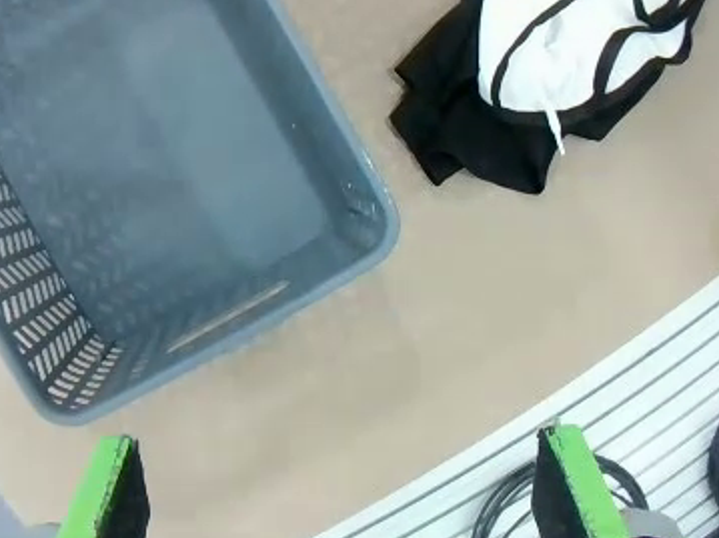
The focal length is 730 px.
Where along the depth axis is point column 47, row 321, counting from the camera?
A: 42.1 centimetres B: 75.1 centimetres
A
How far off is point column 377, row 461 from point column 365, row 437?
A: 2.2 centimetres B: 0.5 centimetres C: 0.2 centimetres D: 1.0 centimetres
A
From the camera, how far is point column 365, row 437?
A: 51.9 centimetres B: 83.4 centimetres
A
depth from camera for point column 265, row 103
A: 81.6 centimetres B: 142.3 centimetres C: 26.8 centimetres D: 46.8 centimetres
D
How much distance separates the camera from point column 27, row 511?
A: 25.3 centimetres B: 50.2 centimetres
B
